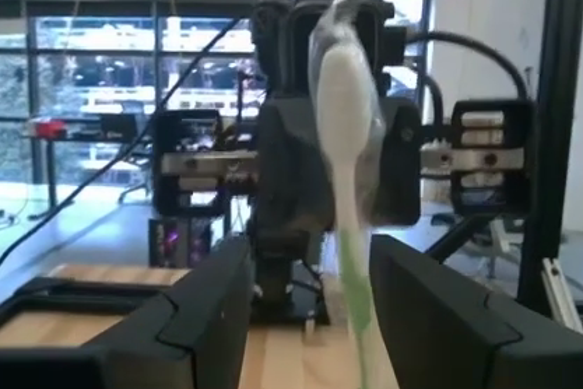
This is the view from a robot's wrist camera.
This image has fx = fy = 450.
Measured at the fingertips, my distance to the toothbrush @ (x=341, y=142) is 1.4 inches.
